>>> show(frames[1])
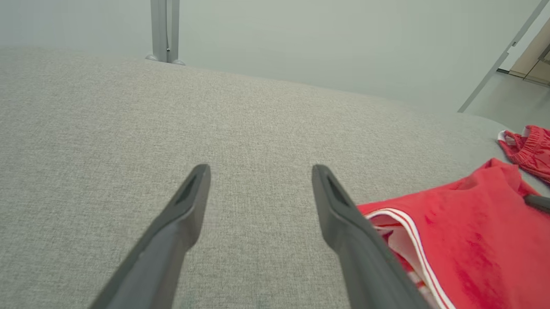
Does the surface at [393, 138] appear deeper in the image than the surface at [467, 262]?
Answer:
yep
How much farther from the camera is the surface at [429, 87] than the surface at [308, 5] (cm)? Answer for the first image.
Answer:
around 18.9 centimeters
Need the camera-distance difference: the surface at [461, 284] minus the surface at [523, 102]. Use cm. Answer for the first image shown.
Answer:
around -223.1 centimeters
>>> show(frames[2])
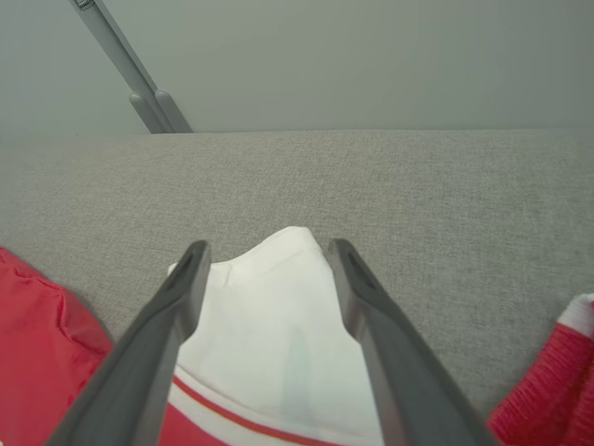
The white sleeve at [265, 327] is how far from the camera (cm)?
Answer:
around 17.0 centimeters
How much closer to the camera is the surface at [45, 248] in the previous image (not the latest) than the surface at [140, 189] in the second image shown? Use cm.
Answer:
12.5 centimeters
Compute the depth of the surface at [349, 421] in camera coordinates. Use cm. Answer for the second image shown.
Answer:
around 14.3 centimeters
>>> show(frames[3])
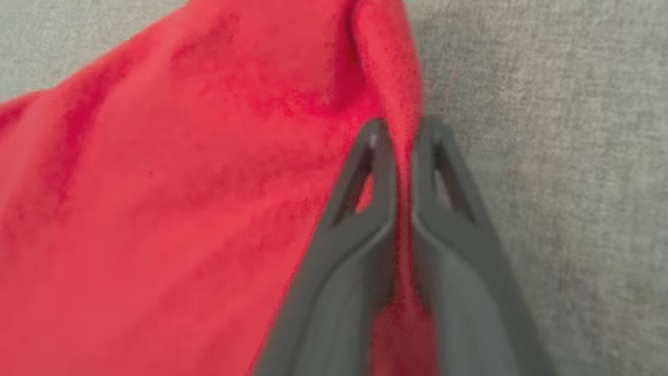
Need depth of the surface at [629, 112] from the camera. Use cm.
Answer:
around 10.9 centimeters
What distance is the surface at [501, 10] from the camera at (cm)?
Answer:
around 13.0 centimeters
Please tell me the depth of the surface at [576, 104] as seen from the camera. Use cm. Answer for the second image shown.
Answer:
around 43.6 centimeters
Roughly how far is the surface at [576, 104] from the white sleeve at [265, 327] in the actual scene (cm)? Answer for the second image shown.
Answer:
around 51.9 centimeters
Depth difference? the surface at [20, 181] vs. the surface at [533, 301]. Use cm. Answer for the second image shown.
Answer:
around 16.9 centimeters
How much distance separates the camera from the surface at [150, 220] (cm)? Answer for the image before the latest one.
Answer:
around 23.9 centimeters
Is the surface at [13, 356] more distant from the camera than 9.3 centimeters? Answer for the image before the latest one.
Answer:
yep
